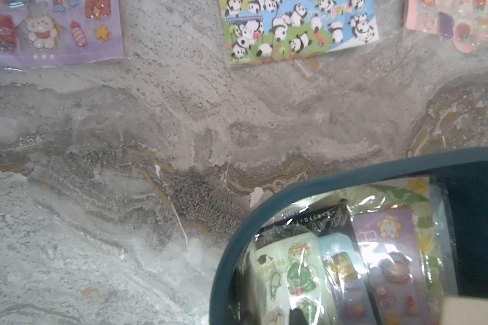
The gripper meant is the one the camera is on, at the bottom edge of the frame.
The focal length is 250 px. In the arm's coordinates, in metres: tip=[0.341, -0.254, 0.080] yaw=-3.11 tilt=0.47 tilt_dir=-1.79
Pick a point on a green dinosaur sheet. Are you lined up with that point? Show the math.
Green dinosaur sheet: at (303, 272)
Spot straight below the gripper: (260, 263)
Gap right in the image ~ 0.022 m
Gap up in the image ~ 0.002 m
Image right, in the arm's axes = (cos(yaw), sin(yaw)) = (cos(-3.11), sin(-3.11)) = (-1.000, -0.032)
Image up, in the arm's axes = (-sin(yaw), cos(yaw)) = (0.032, -1.000)
Move = gap right * image right + gap up * image up = 0.022 * (-1.000, -0.032) + 0.002 * (0.032, -1.000) = (-0.022, -0.003) m
Goal = tip + move = (0.341, -0.254) + (-0.022, -0.003) = (0.319, -0.257) m
Distance to move = sqrt((-0.022)**2 + (-0.003)**2) = 0.022 m
Lined up (within 0.02 m)? 0.022 >= 0.02, so no
